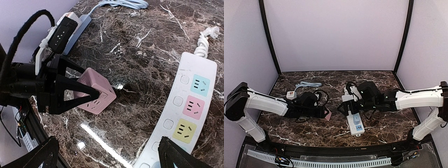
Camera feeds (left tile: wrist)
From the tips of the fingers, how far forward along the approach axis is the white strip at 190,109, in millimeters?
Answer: 69 millimeters.
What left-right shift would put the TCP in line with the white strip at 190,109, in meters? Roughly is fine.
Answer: Right 0.14 meters.
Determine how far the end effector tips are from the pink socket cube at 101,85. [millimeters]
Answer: 132 millimeters.
